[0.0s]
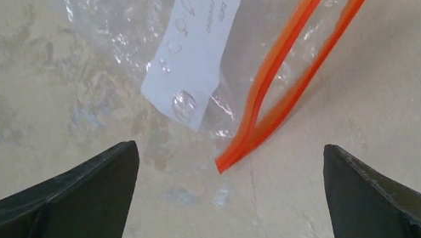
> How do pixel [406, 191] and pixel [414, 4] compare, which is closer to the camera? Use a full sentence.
Measured from the camera, the closer of pixel [406, 191] and pixel [414, 4] is pixel [406, 191].
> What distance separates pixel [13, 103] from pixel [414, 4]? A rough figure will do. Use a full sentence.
A string stretched from pixel [13, 103] to pixel [414, 4] would measure 0.39 m.
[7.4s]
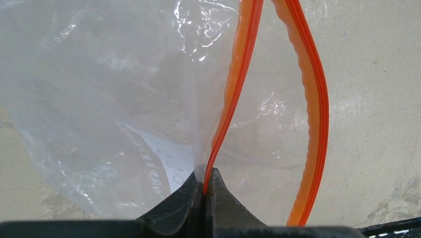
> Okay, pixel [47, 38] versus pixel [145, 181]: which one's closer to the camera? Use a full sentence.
Checking pixel [47, 38] against pixel [145, 181], the one with less depth is pixel [47, 38].
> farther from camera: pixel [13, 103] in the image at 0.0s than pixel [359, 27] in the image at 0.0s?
yes
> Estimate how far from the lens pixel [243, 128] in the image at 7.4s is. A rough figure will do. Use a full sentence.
Pixel [243, 128] in the image at 7.4s is at a depth of 0.28 m.
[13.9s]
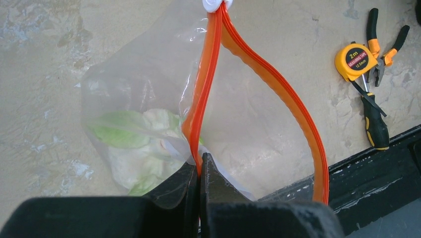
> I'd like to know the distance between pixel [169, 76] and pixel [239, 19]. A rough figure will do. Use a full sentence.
As the crow flies, pixel [169, 76] to pixel [239, 19] is 0.15 m.
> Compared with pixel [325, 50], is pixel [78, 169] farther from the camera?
no
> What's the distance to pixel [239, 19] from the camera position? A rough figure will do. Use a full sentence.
In camera coordinates, pixel [239, 19] has a depth of 0.35 m.
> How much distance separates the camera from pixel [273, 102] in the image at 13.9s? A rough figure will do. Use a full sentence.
Along the camera's viewing axis, pixel [273, 102] in the image at 13.9s is 0.36 m out.
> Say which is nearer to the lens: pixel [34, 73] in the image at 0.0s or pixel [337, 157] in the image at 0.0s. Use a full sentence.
Of pixel [34, 73] in the image at 0.0s and pixel [337, 157] in the image at 0.0s, nearest the camera position is pixel [337, 157] in the image at 0.0s.
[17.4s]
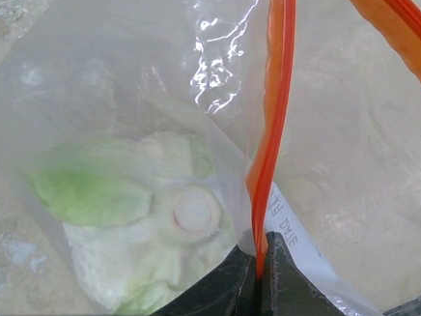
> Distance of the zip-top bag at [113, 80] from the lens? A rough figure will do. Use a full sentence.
Measured from the camera, the zip-top bag at [113, 80] is 0.31 m away.
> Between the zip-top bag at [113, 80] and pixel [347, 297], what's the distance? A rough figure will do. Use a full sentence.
Going straight from the zip-top bag at [113, 80] to pixel [347, 297] covers 0.24 m.
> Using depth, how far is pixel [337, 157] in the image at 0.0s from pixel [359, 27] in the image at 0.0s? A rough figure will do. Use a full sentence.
distance from pixel [337, 157] in the image at 0.0s to pixel [359, 27] in the image at 0.0s is roughly 0.14 m
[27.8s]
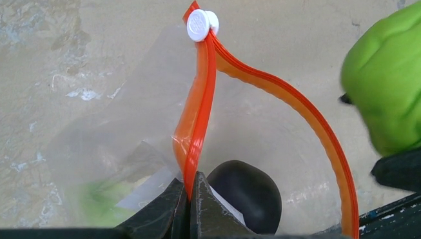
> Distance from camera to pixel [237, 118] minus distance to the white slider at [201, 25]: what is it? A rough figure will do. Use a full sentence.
Seen from the camera, pixel [237, 118] lies further off than the white slider at [201, 25] by about 0.22 m.
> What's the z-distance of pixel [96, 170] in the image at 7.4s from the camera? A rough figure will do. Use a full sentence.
Relative to the camera, pixel [96, 170] in the image at 7.4s sits at a depth of 0.30 m.
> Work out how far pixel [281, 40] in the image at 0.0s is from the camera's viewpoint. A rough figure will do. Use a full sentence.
Pixel [281, 40] in the image at 0.0s appears at a camera distance of 0.18 m.
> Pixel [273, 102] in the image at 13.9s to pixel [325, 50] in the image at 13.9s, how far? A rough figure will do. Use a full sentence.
Pixel [325, 50] in the image at 13.9s lies at a distance from pixel [273, 102] in the image at 13.9s of about 0.14 m.
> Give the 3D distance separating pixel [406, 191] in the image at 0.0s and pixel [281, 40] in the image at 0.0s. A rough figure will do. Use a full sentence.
Pixel [406, 191] in the image at 0.0s and pixel [281, 40] in the image at 0.0s sit about 0.11 m from each other.
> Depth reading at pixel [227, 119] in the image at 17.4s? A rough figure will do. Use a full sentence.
The camera's distance to pixel [227, 119] in the image at 17.4s comes out to 0.31 m.
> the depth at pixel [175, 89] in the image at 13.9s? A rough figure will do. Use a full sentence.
As far as I can tell, pixel [175, 89] in the image at 13.9s is 0.33 m from the camera.
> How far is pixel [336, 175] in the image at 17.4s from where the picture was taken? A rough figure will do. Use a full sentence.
From where the picture was taken, pixel [336, 175] in the image at 17.4s is about 0.30 m away.
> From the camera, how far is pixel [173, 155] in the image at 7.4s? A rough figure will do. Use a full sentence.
From where the picture was taken, pixel [173, 155] in the image at 7.4s is about 0.29 m away.
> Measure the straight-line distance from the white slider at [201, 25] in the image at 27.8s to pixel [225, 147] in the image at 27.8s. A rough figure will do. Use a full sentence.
The vector from the white slider at [201, 25] in the image at 27.8s to pixel [225, 147] in the image at 27.8s has a length of 0.23 m.
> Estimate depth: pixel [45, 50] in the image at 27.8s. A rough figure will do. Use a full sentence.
Along the camera's viewing axis, pixel [45, 50] in the image at 27.8s is 0.34 m out.
